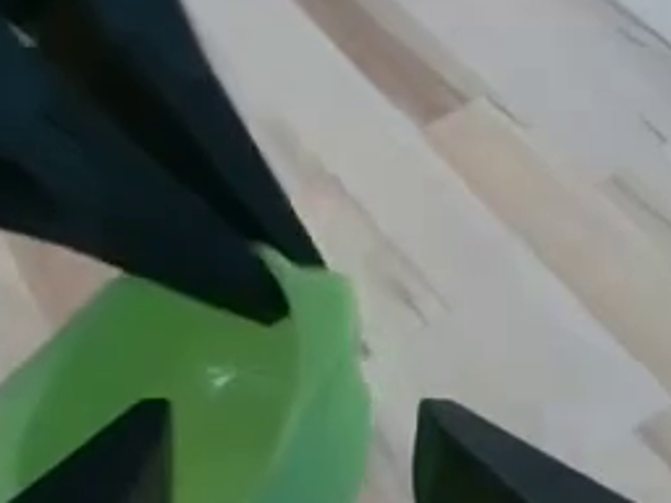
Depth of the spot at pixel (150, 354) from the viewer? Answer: 161mm, roughly.
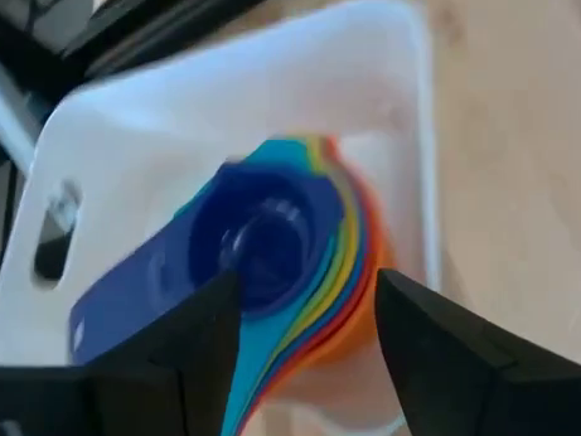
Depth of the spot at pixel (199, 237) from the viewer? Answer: 164mm, roughly.
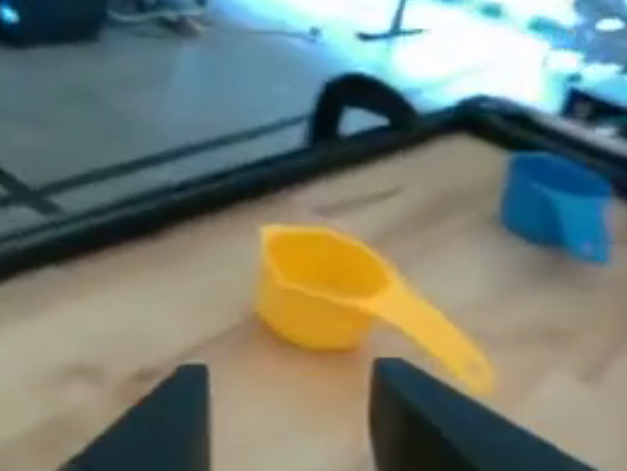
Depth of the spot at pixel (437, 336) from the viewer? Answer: 402mm, roughly.
